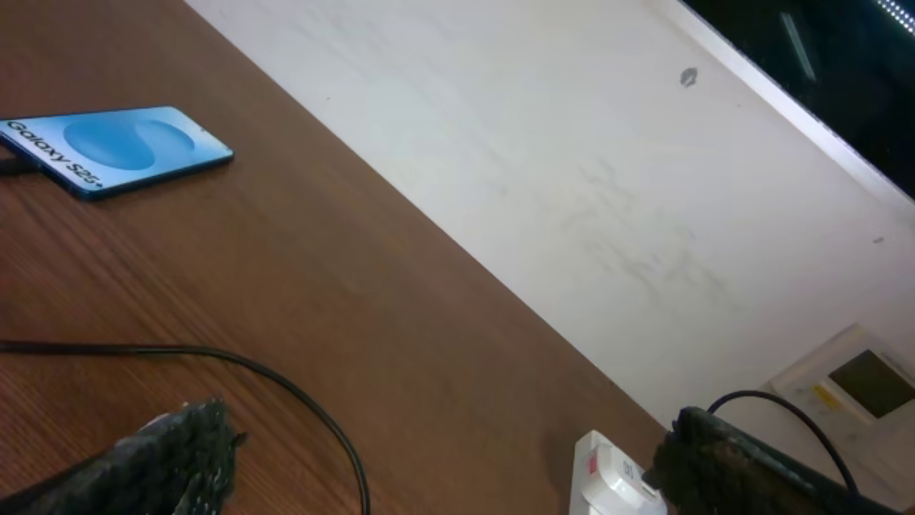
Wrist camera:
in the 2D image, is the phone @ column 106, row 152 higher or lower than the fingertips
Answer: higher
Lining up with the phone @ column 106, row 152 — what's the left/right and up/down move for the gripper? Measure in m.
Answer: left: 0.253 m and up: 0.002 m
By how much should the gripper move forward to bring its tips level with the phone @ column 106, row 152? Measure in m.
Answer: approximately 0.259 m
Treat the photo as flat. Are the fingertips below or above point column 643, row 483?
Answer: above
